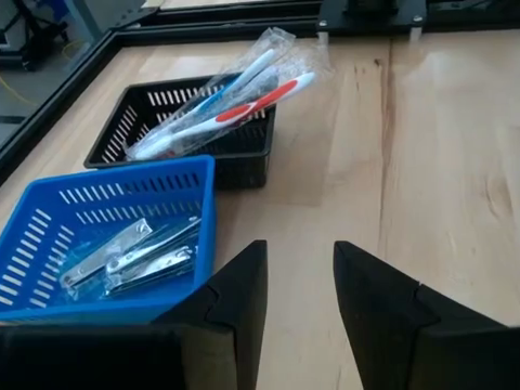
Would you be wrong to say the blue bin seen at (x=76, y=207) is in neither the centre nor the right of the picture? no
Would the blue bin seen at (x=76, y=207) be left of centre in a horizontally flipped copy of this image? no
